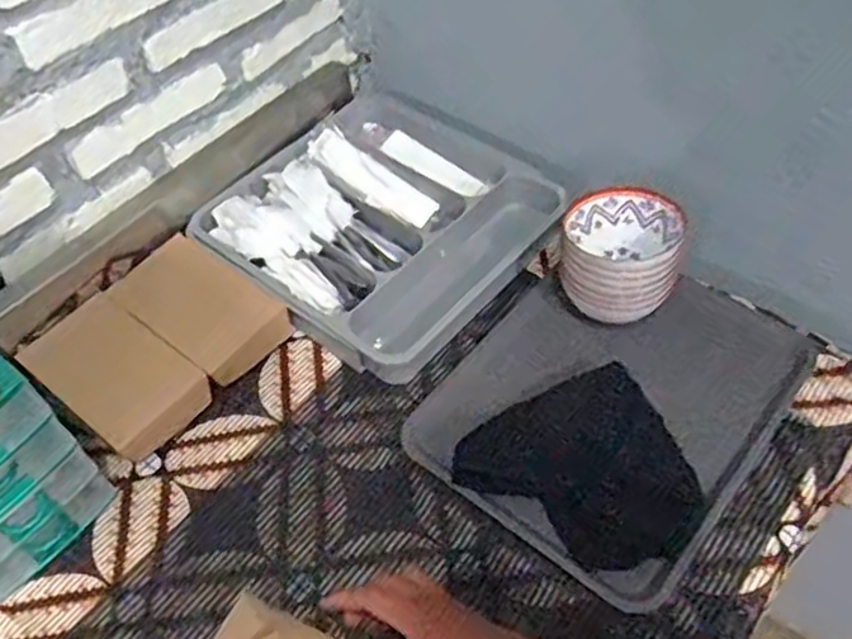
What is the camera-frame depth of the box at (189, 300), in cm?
82.9
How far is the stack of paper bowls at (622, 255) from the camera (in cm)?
78.0
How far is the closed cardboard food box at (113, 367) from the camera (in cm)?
78.3
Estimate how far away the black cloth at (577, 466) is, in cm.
68.6
